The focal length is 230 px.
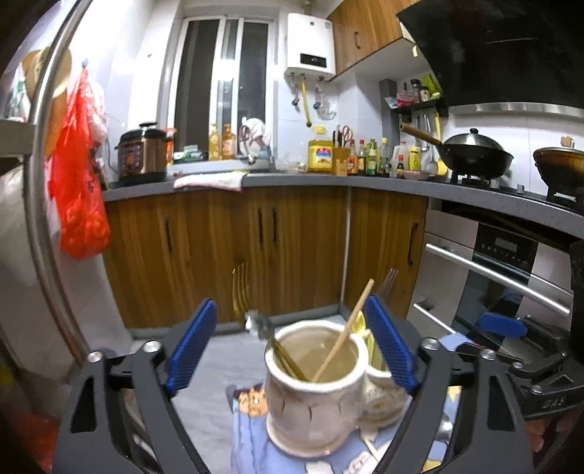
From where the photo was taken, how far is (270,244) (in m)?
1.007

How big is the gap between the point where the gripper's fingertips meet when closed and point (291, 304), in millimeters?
1053

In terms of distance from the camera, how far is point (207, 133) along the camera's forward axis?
54.03 inches

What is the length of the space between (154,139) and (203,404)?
1165mm

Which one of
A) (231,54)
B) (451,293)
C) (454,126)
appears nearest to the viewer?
(451,293)

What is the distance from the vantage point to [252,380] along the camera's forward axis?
81.2 centimetres

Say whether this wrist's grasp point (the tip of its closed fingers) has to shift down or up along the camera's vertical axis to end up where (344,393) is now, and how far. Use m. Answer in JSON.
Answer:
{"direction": "down", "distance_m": 0.082}

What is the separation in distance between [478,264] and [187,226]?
1.012 meters

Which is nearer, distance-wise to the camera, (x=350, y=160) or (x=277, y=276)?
(x=277, y=276)

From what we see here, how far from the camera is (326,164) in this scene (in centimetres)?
136.4

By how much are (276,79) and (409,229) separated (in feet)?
4.477

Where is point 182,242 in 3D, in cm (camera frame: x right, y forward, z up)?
(-46.5, 87.4, -0.5)

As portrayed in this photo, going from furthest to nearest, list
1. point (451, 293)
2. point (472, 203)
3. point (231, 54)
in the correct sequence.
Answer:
point (231, 54)
point (451, 293)
point (472, 203)

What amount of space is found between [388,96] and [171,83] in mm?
1546

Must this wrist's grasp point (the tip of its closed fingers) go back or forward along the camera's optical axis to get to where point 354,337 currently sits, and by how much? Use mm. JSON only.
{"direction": "forward", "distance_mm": 51}

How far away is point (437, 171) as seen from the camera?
3.442 feet

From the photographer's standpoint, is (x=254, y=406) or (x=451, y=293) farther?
(x=451, y=293)

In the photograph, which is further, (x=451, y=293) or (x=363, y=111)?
(x=363, y=111)

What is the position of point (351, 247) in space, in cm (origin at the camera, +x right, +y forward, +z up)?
(29.1, 109.6, -3.1)

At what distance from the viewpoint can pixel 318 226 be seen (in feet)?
3.476

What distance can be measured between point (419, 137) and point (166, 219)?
1015 millimetres

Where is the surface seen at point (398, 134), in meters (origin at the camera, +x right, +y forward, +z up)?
(0.731, 1.305, 0.739)

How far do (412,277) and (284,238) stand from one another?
1.881ft

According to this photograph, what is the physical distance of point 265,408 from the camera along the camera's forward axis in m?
0.234

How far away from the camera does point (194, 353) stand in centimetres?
9.0

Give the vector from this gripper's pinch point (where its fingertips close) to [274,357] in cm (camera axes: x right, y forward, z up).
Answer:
(-1.4, 3.5, -5.9)

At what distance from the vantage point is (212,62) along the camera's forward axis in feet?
4.001
